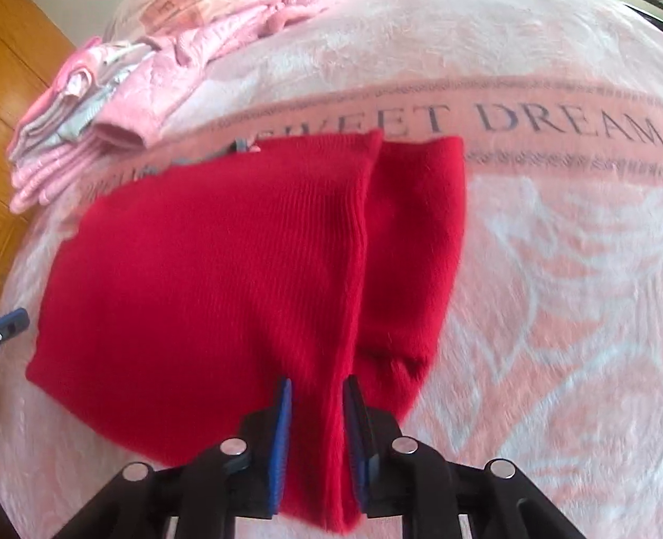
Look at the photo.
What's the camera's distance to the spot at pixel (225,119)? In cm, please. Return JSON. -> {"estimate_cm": 35.1}
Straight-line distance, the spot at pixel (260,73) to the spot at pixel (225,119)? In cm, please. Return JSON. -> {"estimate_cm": 11.0}
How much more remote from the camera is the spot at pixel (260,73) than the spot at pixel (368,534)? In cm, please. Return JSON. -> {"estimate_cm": 27.1}
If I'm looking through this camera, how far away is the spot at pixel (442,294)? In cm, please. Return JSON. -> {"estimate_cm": 16.0}
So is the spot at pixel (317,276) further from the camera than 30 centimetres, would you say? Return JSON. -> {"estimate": false}
